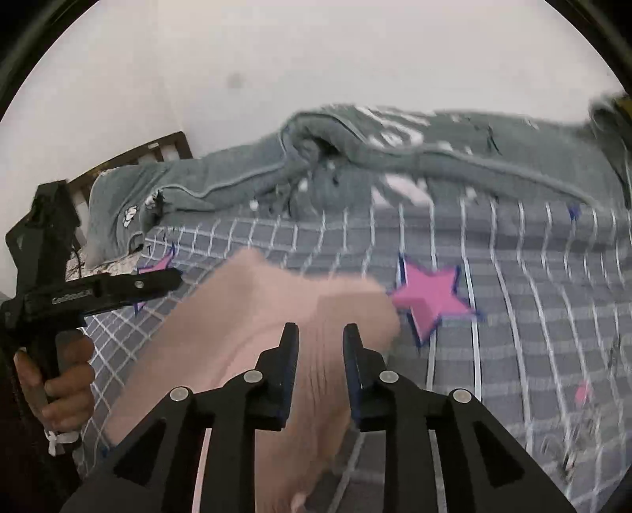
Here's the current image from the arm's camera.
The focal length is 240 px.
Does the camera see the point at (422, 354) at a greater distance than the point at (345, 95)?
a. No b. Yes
a.
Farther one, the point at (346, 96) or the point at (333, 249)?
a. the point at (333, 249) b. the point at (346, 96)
b.
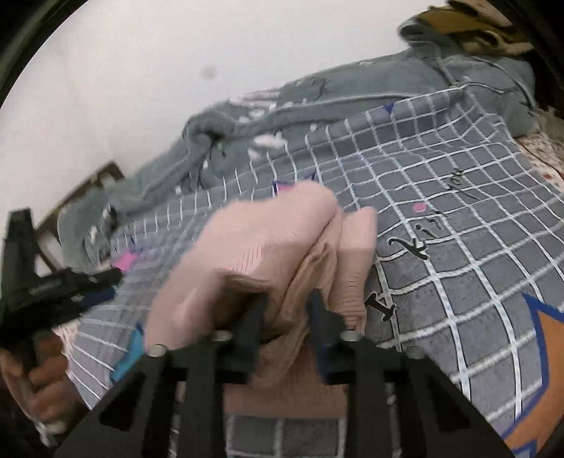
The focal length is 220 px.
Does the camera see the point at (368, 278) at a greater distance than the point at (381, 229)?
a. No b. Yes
a.
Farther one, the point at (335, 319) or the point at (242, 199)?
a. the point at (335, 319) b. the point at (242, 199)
b.
